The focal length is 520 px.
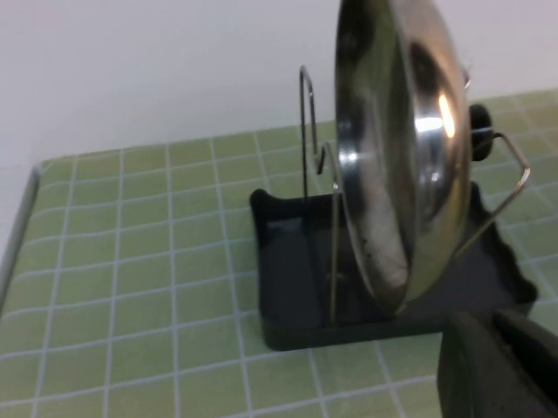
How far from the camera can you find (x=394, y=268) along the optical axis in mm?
381

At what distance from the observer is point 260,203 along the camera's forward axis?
495 millimetres

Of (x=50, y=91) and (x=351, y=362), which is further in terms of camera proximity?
(x=50, y=91)

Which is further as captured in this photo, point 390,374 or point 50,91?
point 50,91

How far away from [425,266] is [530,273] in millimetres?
198

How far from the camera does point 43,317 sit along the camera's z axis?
44.2 centimetres

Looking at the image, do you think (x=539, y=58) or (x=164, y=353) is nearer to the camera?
(x=164, y=353)

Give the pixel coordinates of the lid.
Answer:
(410, 148)

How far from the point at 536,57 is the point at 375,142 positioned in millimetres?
311

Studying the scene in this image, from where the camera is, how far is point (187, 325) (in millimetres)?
426

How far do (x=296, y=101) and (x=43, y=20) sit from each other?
0.890ft

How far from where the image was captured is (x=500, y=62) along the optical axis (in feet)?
1.977

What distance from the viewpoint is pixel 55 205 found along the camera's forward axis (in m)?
0.552

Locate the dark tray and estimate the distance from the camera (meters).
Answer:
[292, 288], 0.450 meters

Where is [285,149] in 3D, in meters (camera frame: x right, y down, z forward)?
(0.011, -0.077, 0.601)

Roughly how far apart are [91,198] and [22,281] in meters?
0.118

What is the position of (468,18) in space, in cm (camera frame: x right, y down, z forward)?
(20.3, -20.9, 56.0)

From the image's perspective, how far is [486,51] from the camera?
0.591 meters

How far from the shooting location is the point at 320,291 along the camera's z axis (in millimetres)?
445
